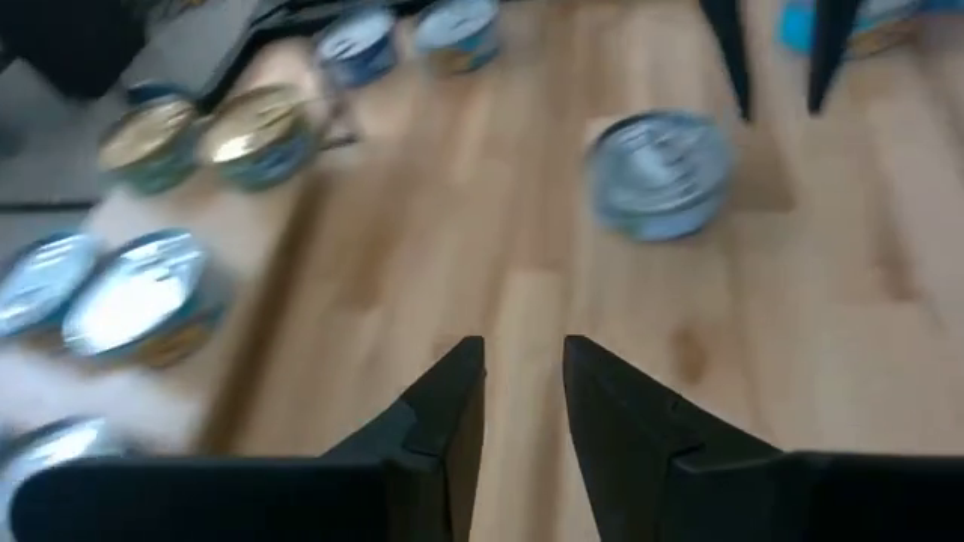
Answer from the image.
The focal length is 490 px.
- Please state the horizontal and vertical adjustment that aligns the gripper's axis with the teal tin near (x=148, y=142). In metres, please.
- left 0.276 m, up 0.025 m
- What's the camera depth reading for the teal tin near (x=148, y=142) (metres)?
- 0.379 m
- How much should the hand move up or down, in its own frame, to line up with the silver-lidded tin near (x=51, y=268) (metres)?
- down 0.049 m
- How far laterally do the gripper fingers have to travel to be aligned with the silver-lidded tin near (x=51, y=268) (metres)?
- left 0.298 m
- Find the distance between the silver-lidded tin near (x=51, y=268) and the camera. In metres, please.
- 0.319 m
